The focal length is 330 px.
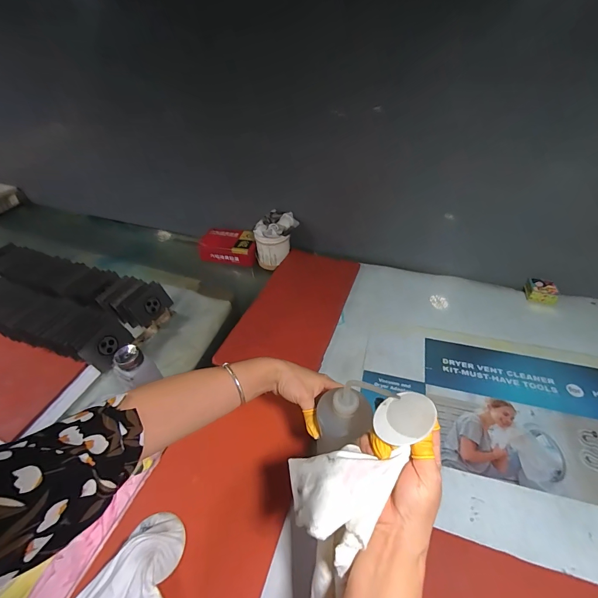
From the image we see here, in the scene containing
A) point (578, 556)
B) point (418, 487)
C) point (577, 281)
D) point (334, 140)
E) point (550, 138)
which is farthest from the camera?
point (334, 140)

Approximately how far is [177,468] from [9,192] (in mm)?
1392

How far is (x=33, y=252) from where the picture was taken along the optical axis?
86.9cm

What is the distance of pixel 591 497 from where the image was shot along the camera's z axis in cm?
46.8

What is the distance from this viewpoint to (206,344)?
29.57 inches

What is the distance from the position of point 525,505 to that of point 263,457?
14.76 inches

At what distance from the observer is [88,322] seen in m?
0.667

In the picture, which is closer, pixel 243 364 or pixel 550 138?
pixel 243 364

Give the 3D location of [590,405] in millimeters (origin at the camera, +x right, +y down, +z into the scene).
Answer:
(501, 181, 566)

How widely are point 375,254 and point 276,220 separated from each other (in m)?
0.291

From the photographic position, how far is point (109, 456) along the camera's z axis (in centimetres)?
32.4

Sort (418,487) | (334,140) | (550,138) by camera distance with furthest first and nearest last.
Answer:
(334,140) → (550,138) → (418,487)

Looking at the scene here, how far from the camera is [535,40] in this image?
55.5cm

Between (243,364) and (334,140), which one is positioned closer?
(243,364)

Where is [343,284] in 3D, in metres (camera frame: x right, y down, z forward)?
(0.112, -0.039, 0.821)

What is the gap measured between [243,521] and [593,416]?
58.5cm

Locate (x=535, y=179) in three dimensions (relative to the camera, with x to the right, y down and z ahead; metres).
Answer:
(0.515, -0.261, 0.705)

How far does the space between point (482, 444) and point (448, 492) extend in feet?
0.332

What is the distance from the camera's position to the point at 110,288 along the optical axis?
2.464ft

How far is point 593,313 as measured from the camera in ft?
2.395

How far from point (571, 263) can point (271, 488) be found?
2.575 feet

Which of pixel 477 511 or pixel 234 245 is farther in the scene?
pixel 234 245

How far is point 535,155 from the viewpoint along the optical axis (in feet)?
2.240
